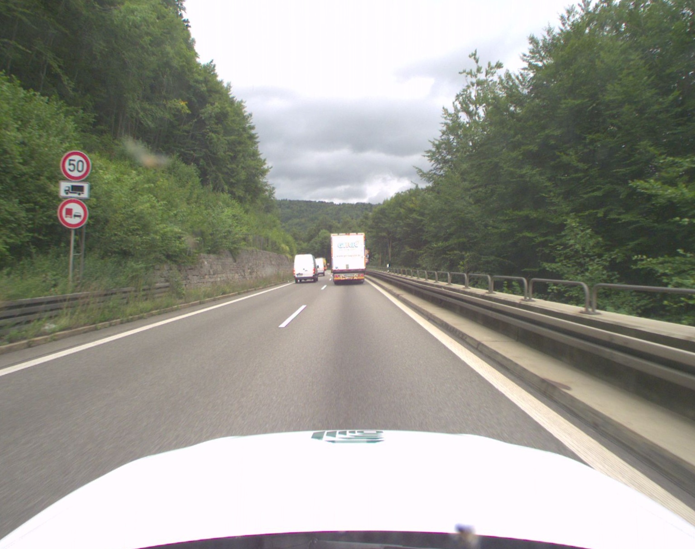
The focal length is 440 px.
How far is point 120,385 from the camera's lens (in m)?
5.69

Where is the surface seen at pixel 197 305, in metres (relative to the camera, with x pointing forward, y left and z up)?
(17.57, 6.04, -1.22)

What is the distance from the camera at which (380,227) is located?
66.3 metres

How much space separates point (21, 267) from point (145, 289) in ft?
15.2

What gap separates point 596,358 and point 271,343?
18.2 feet

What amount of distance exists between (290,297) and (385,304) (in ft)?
20.6

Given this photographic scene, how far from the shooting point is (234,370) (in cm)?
637

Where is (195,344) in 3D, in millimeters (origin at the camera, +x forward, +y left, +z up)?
(8677, 3006, -1366)

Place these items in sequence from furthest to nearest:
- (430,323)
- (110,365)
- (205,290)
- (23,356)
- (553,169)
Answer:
(553,169) → (205,290) → (430,323) → (23,356) → (110,365)

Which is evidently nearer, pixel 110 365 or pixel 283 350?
pixel 110 365

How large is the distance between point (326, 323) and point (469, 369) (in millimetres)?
5566

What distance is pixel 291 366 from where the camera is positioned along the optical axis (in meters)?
6.67

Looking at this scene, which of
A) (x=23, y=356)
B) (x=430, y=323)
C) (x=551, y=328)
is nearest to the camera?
(x=551, y=328)

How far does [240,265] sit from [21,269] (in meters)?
20.6

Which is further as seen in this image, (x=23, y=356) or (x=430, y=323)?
(x=430, y=323)

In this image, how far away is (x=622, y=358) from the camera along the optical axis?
4.62 metres

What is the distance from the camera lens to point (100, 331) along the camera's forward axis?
34.6 ft

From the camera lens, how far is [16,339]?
8376mm

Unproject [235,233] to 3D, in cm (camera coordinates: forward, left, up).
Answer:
(3050, 786, 285)

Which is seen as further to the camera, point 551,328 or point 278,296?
point 278,296

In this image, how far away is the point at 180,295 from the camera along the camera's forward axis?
17.8 metres

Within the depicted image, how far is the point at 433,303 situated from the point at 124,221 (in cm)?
1079

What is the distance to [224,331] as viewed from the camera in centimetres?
1026
